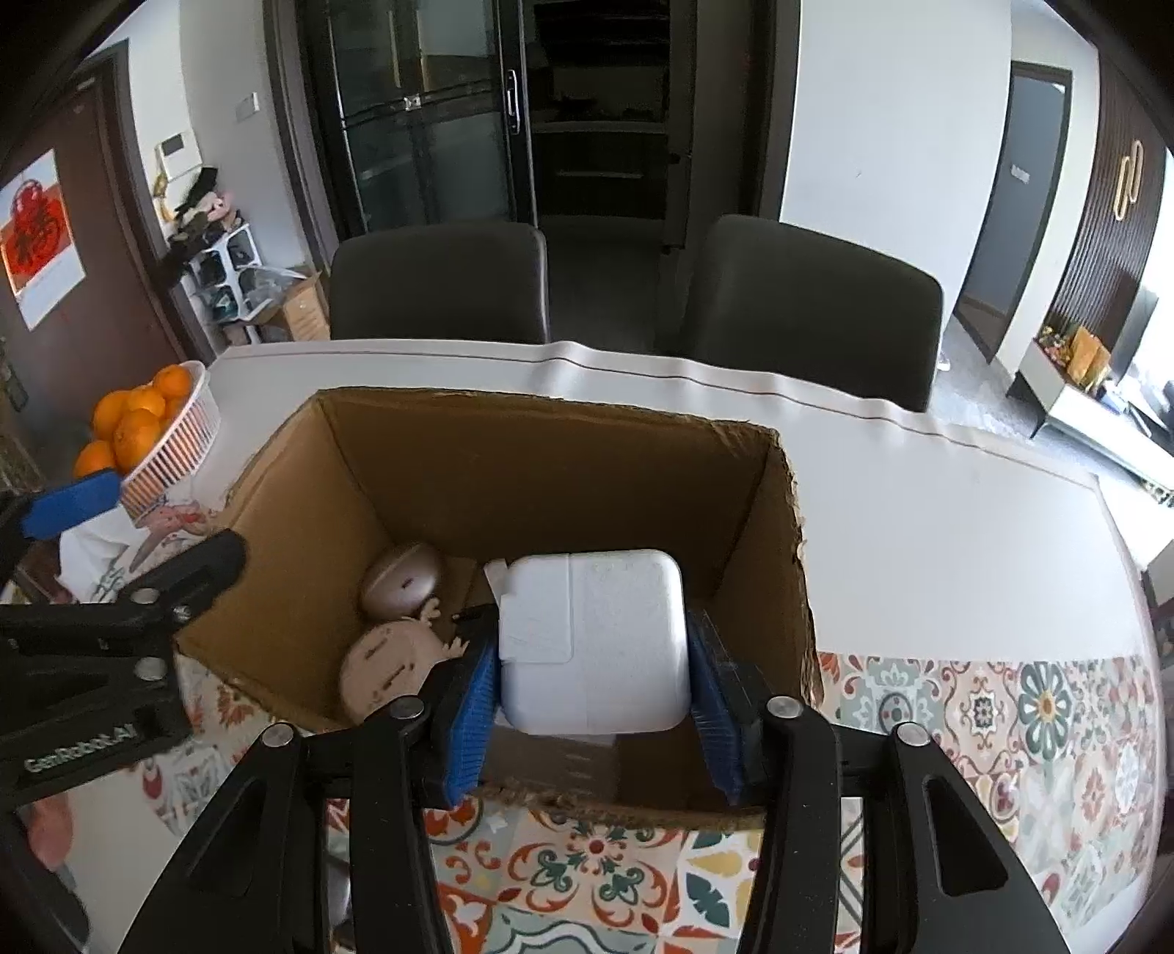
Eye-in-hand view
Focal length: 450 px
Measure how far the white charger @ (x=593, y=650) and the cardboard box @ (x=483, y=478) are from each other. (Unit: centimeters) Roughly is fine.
~15 cm.
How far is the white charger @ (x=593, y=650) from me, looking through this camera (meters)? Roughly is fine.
~0.10 m.
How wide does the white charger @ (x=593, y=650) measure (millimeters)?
~42 mm.
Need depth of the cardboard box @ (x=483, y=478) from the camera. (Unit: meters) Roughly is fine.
~0.23 m.
